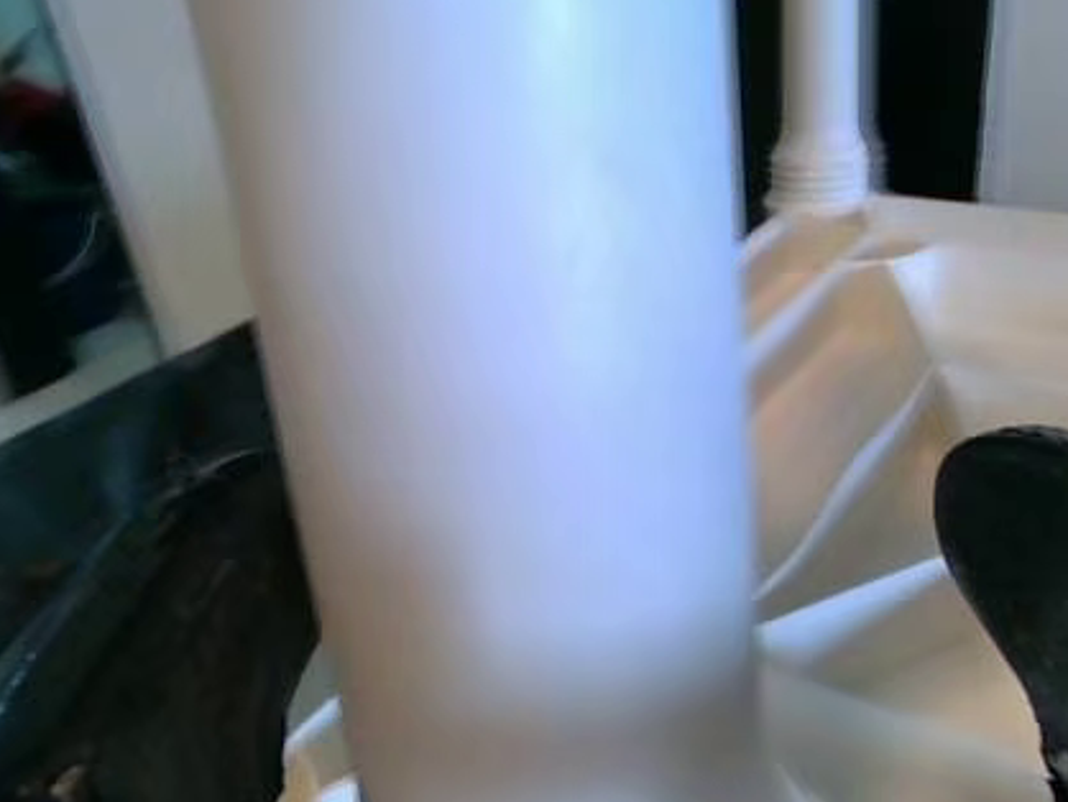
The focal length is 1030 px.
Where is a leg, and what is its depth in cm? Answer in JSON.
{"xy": [519, 346], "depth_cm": 6.8}
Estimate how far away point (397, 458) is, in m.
0.07
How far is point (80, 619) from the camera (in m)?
0.07
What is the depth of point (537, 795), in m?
0.08
